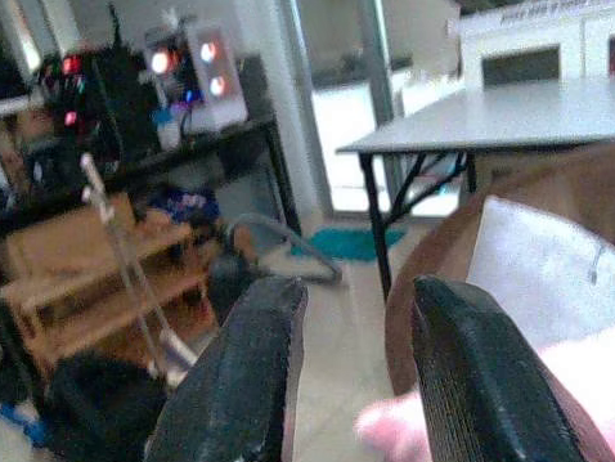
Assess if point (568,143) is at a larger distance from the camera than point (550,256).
yes

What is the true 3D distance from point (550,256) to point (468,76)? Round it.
110 cm

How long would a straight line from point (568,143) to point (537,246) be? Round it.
35 cm

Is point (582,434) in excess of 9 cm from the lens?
no

